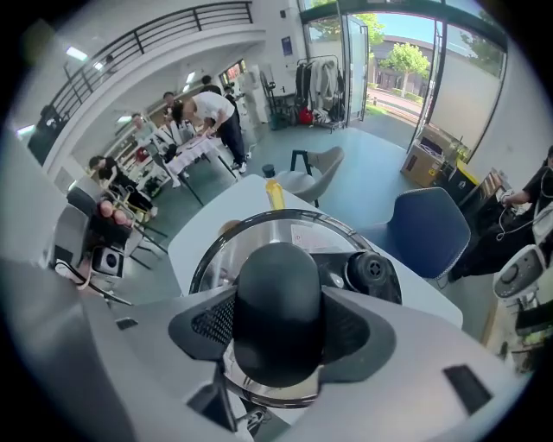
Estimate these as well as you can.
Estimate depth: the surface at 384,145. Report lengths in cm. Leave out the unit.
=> 209.0
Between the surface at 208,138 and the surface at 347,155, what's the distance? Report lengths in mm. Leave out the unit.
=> 2342
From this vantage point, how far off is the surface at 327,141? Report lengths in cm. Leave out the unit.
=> 246.5
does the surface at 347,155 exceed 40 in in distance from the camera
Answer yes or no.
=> Yes
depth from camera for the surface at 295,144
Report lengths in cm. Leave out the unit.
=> 260.2
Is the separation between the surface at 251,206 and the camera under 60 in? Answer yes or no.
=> Yes
